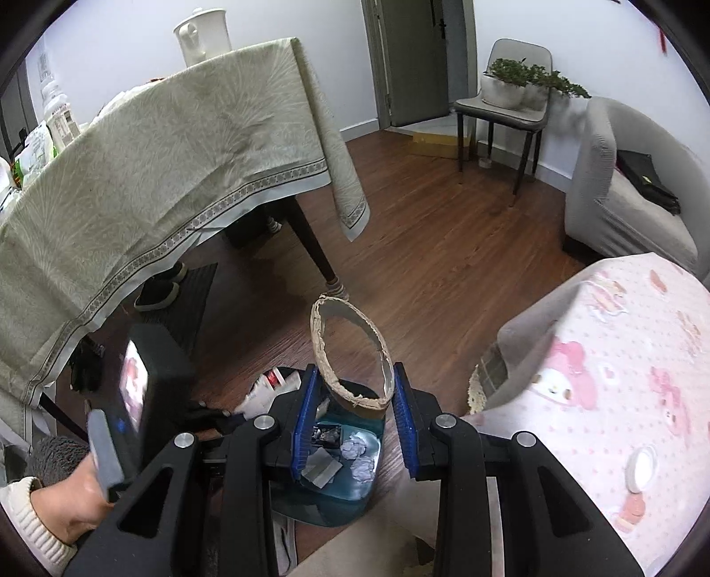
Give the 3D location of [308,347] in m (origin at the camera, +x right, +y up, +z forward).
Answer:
(-0.131, -0.136, 0.768)

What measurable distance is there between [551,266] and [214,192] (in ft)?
3.446

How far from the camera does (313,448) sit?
0.556 meters

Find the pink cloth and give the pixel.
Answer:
[621, 377]

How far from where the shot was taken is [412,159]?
1447 mm

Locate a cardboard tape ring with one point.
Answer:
(351,355)

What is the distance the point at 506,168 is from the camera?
50.74 inches

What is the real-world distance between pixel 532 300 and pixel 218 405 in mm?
1016

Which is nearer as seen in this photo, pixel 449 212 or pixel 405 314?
pixel 405 314

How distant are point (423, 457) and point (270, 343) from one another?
78.2 centimetres

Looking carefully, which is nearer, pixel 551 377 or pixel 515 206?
pixel 551 377

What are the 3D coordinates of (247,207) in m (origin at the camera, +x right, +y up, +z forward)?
(-0.184, 0.161, 0.428)

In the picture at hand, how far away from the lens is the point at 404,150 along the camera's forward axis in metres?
1.555

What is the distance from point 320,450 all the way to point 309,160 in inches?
23.37

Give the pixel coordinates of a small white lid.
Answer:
[641,468]

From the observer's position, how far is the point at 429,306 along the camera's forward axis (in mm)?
795

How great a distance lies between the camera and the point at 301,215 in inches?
24.12

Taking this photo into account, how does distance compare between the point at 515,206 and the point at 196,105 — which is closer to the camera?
the point at 196,105

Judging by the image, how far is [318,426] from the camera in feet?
1.945

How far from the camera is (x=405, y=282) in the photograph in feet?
2.841
